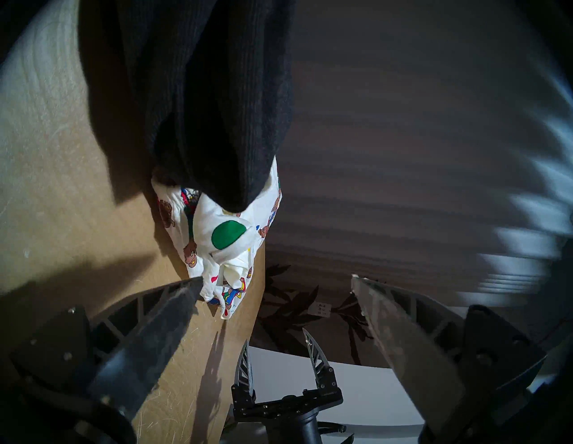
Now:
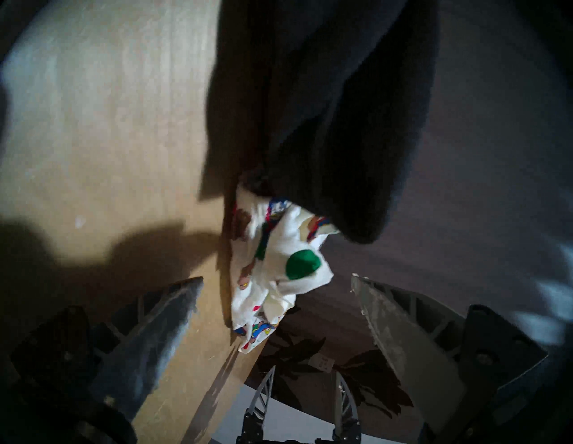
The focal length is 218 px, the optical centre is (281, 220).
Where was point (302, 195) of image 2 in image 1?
[187, 182]
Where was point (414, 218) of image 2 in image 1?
[376, 157]
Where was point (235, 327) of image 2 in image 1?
[206, 299]
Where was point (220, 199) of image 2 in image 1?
[140, 197]
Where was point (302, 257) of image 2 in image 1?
[226, 228]
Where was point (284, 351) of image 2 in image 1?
[284, 308]
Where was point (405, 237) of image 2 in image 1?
[370, 177]
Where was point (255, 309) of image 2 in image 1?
[214, 280]
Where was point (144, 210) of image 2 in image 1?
[68, 228]
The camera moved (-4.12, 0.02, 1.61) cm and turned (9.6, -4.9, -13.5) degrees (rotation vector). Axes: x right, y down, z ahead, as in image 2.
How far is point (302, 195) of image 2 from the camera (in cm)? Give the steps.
Same point in image 1: (187, 182)
Lens distortion: small
With the camera's turn undone = (187, 182) rotated by (-9.6, 4.9, 13.5) degrees = (217, 202)
Shift in x = 217 - 302 = -85 px
Pixels from centre = 217 - 281 = -64 px
Depth = (focal length * move right - pixels from centre * move ahead) / shift = (218 * (-4.12) - (-64) * 1.61) / (-85) = (-898.16 - (-103.04)) / (-85) = -795.12 / (-85) = 9.4 cm
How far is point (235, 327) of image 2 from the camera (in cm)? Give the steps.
Same point in image 1: (206, 299)
Lens distortion: small
With the camera's turn undone = (206, 299) rotated by (-9.6, 4.9, 13.5) degrees = (200, 321)
Shift in x = 200 - 235 = -35 px
Pixels from centre = 200 - 281 = -81 px
Depth = (focal length * move right - pixels from centre * move ahead) / shift = (218 * (-4.12) - (-81) * 1.61) / (-35) = (-898.16 - (-130.41)) / (-35) = -767.75 / (-35) = 21.9 cm
